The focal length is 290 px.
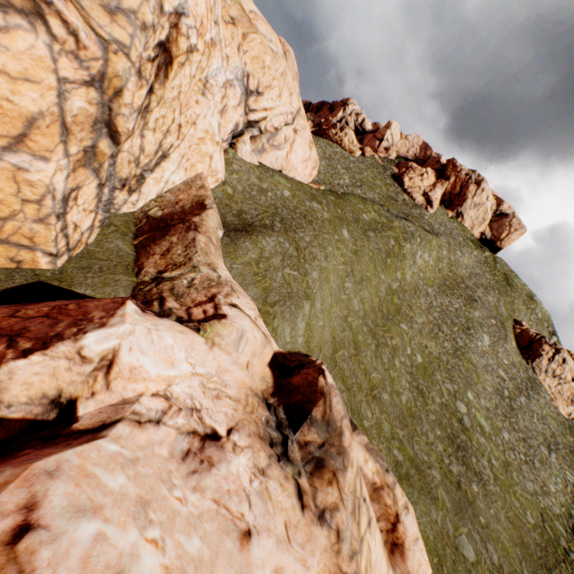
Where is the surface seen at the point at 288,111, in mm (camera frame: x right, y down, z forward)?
(123, -16037, 26250)

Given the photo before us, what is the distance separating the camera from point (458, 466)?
70.4 feet

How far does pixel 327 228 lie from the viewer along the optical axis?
26547mm

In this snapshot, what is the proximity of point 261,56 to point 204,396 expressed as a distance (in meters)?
23.8

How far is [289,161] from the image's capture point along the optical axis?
3097 centimetres

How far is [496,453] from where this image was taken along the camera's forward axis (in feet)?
84.2

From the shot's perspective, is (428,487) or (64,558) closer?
(64,558)

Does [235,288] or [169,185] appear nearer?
[235,288]

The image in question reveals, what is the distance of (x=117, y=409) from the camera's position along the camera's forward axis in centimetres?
761

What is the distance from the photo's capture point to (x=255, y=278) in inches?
701

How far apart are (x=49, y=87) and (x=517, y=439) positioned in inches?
1694

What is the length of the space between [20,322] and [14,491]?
5.65 m

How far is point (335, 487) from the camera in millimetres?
10688

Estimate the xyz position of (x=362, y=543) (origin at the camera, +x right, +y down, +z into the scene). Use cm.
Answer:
(276, 934, 1047)

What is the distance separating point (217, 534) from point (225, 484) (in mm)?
1262

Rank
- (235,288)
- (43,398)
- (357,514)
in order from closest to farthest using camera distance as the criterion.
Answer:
(43,398), (357,514), (235,288)

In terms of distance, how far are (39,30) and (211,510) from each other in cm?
1302

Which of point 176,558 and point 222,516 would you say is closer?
point 176,558

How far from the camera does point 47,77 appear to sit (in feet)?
26.5

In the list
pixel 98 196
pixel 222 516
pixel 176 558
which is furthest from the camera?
pixel 98 196

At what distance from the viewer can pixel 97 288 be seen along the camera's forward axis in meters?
12.4

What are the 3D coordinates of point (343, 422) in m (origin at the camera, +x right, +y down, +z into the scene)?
(2.68, 6.39, 13.50)

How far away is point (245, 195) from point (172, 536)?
21.6m
